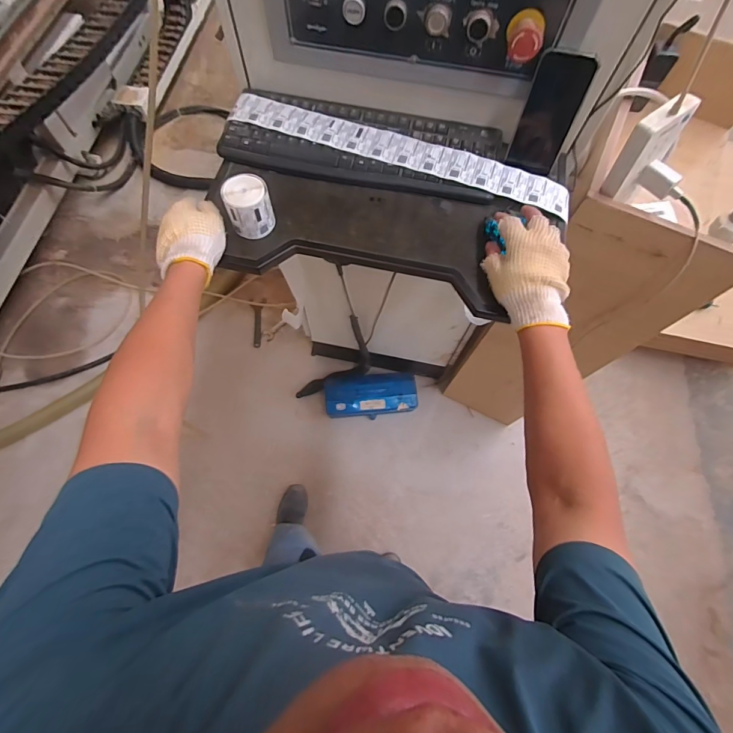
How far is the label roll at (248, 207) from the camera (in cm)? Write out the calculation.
Edge pixels: (237, 174), (261, 239)
True span ≈ 9.8 cm
Span in the image = sqrt((261 - 237)^2 + (239 - 174)^2) = 69 px
Focal length ≈ 400 px
Distance from the camera = focal length * true span / span in the image = 400 * 9.8 / 69 = 56.8 cm
